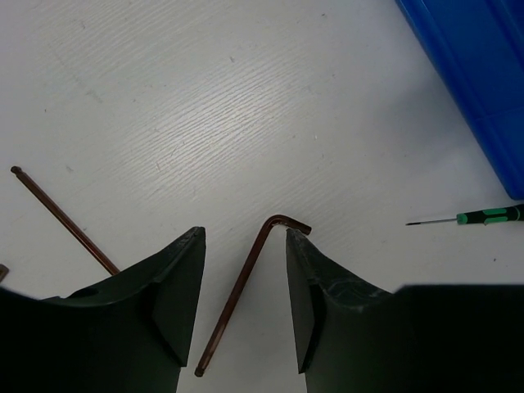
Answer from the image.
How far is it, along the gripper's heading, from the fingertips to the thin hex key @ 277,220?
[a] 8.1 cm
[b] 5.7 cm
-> [a] 8.1 cm
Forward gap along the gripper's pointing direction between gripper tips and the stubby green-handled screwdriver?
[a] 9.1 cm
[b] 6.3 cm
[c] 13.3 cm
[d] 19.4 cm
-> [a] 9.1 cm
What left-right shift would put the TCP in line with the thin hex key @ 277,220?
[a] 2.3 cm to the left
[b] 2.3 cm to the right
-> [b] 2.3 cm to the right
